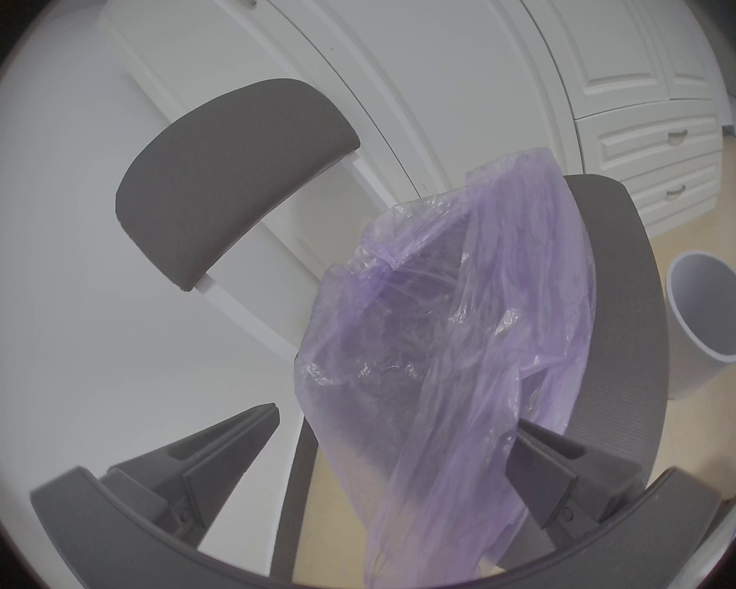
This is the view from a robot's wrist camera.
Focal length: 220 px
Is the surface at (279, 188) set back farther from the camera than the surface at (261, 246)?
No
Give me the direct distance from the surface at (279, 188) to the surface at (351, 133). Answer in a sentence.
A straight line from the surface at (279, 188) to the surface at (351, 133) would be 18.3 cm long.
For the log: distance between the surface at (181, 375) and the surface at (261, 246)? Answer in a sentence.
The surface at (181, 375) and the surface at (261, 246) sit about 52.1 cm from each other.
